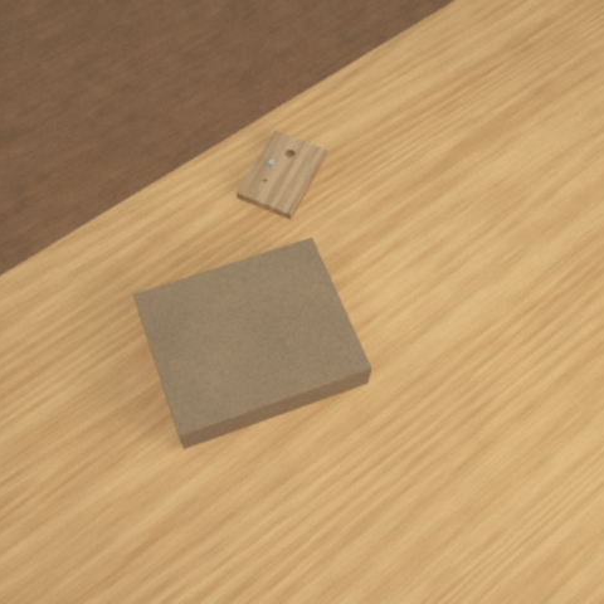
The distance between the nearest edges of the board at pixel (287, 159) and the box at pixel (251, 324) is 4.5 cm.
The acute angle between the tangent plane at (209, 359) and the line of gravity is 90 deg.
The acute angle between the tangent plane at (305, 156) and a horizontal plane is 0 deg.
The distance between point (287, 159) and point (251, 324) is 19.5 cm.
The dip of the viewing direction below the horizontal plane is 63 deg.
